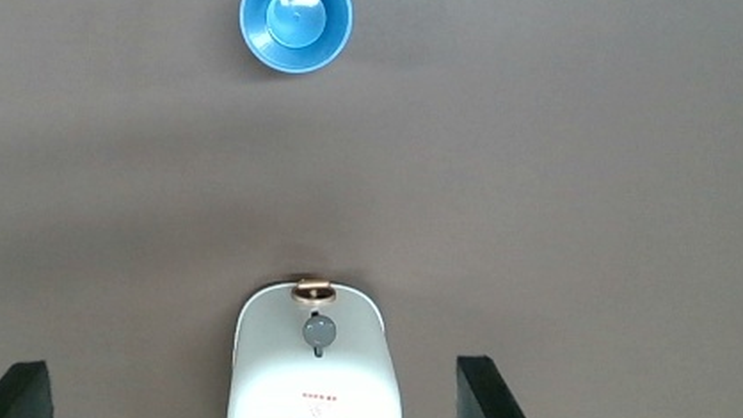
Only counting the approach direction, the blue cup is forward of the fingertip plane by 43.0 centimeters.
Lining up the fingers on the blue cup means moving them 1.3 centimeters right and 10.2 centimeters up.
